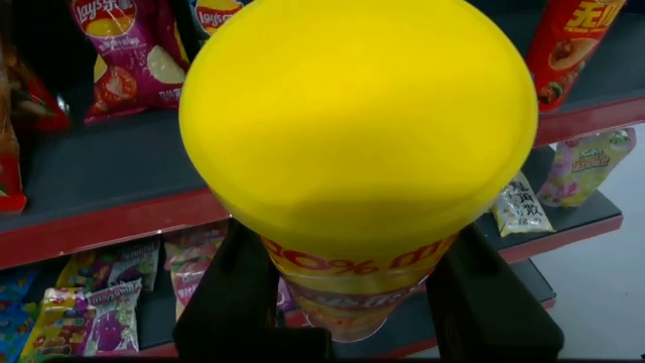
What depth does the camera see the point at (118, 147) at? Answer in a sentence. The camera is separated from the point at (118, 147) by 0.409 m.
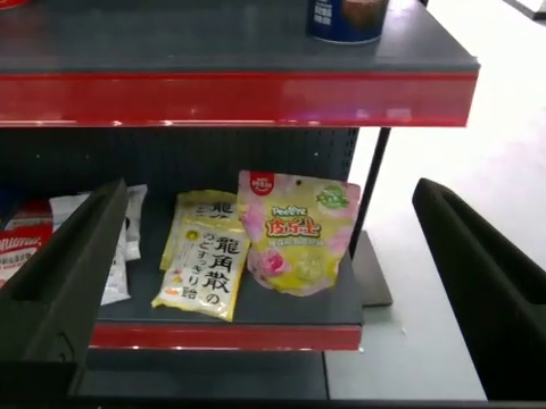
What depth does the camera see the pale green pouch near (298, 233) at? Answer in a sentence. The camera is separated from the pale green pouch near (298, 233) by 0.552 m.
